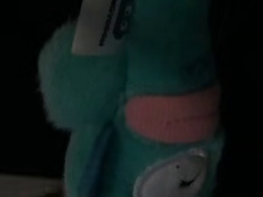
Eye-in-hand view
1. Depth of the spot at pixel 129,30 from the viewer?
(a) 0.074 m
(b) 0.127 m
a
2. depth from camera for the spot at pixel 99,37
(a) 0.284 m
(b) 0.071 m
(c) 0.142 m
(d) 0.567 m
b
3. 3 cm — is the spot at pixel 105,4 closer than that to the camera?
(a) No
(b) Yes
a
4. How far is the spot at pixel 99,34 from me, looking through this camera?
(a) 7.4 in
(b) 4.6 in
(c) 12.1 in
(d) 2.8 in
d
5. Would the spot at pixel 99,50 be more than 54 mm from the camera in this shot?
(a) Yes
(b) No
a
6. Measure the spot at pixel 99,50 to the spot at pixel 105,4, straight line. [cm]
1.0 cm
